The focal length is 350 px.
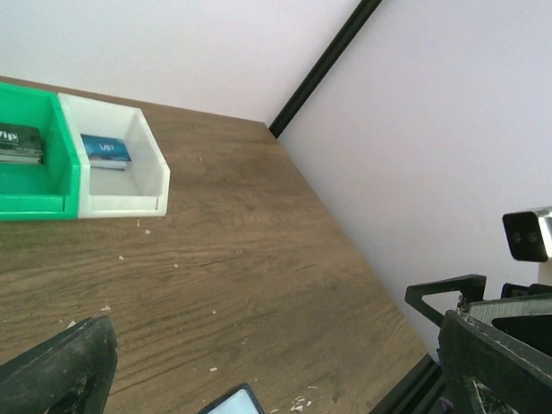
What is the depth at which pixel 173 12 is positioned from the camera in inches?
24.37

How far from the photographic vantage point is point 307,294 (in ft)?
2.04

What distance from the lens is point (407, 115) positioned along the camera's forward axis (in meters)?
0.79

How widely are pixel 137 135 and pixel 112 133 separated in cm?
4.7

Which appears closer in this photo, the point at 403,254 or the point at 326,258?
the point at 326,258

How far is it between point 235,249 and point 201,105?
40.8 centimetres

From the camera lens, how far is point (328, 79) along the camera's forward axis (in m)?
0.93

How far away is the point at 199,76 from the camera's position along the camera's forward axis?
0.76 meters

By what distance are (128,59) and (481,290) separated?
665 mm

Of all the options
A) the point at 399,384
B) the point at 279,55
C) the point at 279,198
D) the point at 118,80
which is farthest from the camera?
the point at 279,55

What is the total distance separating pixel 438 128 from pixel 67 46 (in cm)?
71.9

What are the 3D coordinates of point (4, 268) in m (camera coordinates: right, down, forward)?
(-0.291, 0.066, 0.371)

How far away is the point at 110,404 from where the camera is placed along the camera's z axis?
34.4 cm

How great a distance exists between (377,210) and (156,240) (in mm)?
536

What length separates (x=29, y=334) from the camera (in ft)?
1.13

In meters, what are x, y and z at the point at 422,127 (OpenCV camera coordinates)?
(0.322, -0.174, 0.766)

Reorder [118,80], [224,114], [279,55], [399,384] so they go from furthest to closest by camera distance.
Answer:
1. [224,114]
2. [279,55]
3. [118,80]
4. [399,384]

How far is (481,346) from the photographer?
0.247ft

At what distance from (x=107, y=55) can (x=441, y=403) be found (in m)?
0.87

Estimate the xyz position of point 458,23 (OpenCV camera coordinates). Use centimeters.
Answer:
(37.4, -37.5, 71.1)

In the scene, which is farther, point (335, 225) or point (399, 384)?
point (335, 225)

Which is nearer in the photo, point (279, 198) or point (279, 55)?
point (279, 198)

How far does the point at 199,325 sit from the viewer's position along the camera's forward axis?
0.46 m
